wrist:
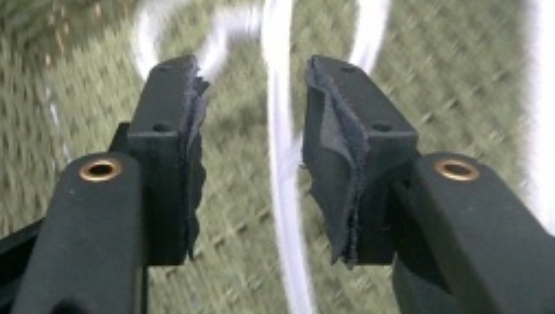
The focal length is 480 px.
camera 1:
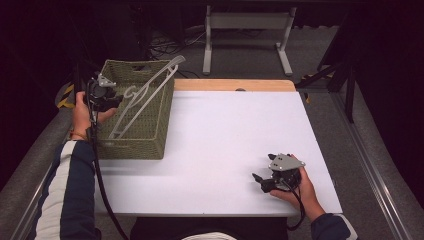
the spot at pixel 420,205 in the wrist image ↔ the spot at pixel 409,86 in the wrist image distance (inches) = 7
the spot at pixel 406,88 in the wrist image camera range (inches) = 9
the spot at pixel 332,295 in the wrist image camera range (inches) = 8
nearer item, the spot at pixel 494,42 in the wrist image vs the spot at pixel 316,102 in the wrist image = spot at pixel 316,102 in the wrist image
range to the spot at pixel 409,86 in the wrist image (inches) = 9
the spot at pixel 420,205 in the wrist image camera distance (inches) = 3
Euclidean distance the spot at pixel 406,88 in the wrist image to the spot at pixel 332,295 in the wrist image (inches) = 4
